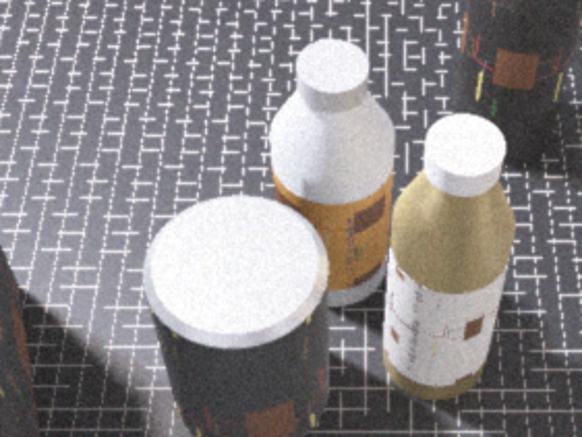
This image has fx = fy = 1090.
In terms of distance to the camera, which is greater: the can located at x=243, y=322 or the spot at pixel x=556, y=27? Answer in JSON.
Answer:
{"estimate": "spot at pixel x=556, y=27"}
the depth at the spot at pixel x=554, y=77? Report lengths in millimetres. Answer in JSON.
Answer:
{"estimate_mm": 560}
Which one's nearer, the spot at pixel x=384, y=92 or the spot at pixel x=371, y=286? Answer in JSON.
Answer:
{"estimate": "spot at pixel x=371, y=286"}
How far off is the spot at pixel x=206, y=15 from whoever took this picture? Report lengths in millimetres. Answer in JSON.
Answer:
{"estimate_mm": 689}
